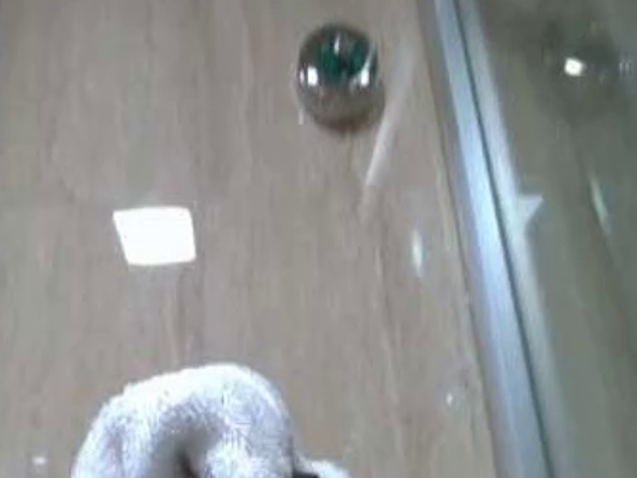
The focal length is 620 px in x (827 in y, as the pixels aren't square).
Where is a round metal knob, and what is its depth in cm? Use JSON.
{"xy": [337, 77], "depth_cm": 65.1}
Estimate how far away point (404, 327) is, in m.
0.583
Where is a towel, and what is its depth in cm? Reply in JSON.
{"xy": [180, 431], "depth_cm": 18.3}
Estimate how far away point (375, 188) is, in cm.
63.2
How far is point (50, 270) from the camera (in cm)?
61.9
